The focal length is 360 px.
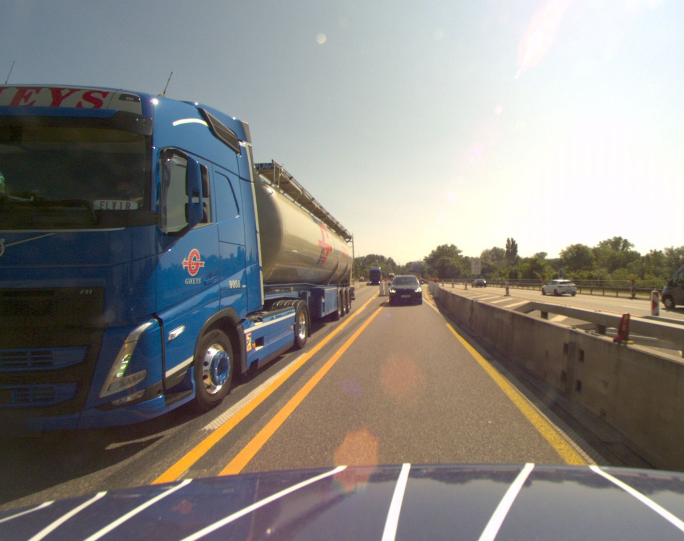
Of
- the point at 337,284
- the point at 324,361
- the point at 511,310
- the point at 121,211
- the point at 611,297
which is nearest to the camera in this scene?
the point at 121,211

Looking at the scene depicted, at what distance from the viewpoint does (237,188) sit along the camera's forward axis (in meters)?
5.71

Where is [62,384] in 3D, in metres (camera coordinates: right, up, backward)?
(-2.35, -0.99, -3.61)

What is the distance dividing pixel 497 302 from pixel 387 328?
52.7ft

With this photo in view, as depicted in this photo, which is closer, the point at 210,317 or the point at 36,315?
the point at 36,315

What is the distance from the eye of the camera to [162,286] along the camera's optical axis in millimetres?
3850

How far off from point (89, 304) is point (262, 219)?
12.6 feet

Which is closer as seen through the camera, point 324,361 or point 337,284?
point 324,361

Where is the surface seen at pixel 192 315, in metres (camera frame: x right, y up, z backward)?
(-1.56, -0.50, -4.30)

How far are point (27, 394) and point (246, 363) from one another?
7.46ft

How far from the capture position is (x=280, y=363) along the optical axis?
7.67 metres

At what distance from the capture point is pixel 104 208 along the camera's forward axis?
17.2ft

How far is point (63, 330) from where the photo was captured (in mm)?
3596

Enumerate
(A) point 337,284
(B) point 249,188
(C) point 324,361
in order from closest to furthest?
(B) point 249,188 → (C) point 324,361 → (A) point 337,284

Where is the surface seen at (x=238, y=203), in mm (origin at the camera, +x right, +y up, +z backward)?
(-1414, 946, -5635)

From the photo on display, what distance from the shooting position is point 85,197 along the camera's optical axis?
5.81m

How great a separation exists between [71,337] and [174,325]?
0.76m

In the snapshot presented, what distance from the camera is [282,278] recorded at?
8.17 meters

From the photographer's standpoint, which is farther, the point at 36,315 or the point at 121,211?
the point at 121,211

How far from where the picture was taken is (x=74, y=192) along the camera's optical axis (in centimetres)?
586

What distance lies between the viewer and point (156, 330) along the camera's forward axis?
380 centimetres

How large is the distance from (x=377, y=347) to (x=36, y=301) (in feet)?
20.4

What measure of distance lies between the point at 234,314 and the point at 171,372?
1356 millimetres
